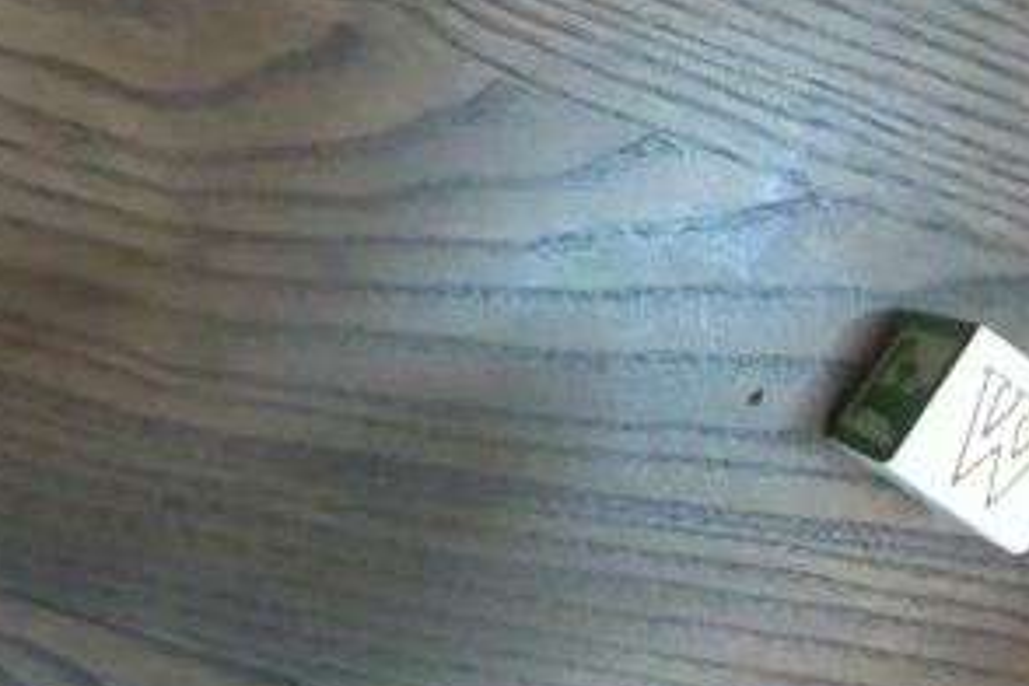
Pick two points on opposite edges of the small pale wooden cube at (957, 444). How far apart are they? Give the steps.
Actual size ≈ 3.0 cm
Edges: (922, 500), (1017, 352)
Size in the image = √((1017 − 922)² + (500 − 352)²) = 176 px
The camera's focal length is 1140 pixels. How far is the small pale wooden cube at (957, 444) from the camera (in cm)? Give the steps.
Depth = focal length × actual size / size in the image = 1140 × 3.0 / 176 = 19.4 cm
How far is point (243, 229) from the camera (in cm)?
21.1
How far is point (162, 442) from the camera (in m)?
0.212
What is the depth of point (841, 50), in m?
0.220
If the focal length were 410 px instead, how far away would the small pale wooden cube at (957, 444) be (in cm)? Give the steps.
Depth = focal length × actual size / size in the image = 410 × 3.0 / 176 = 7.0 cm
